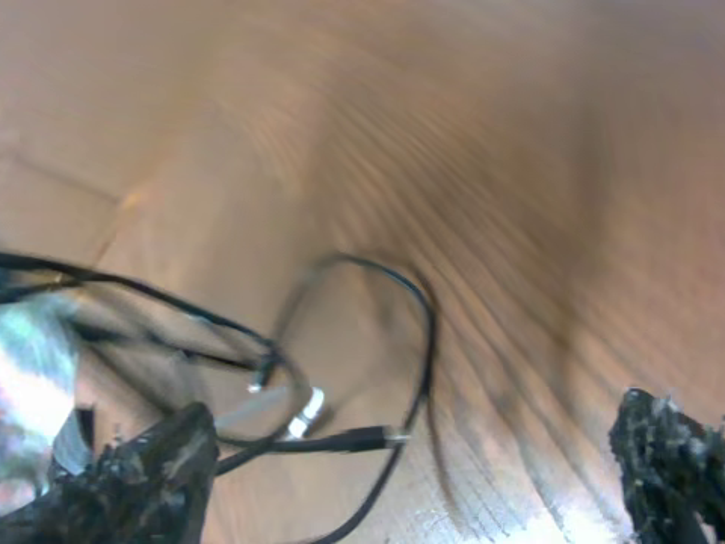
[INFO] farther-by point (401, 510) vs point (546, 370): 0.031 m
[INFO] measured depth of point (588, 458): 0.180 m
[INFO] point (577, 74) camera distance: 0.249 m
